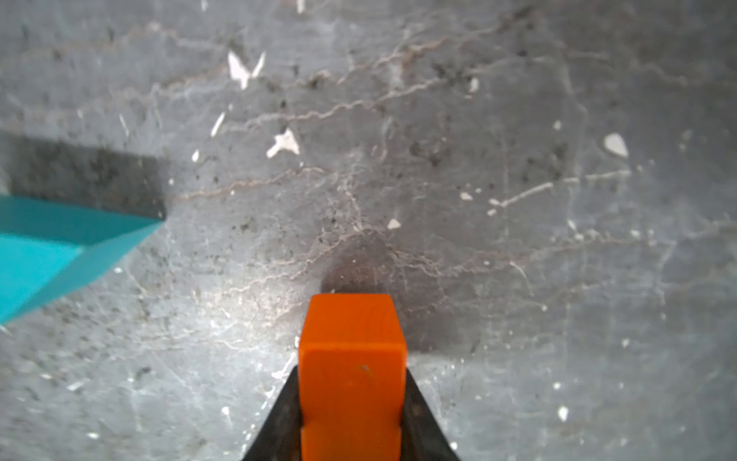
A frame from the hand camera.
Give the distance from the end effector fingertips to the orange block near (x=351, y=368). Roughly 2.8 centimeters.
How far must the arm move sideways so the gripper is aligned with the teal triangle near (x=62, y=244)? 7.6 centimeters left.
How far is the teal triangle near (x=62, y=244) from me, looking through this camera? Roughly 6.6 centimeters.
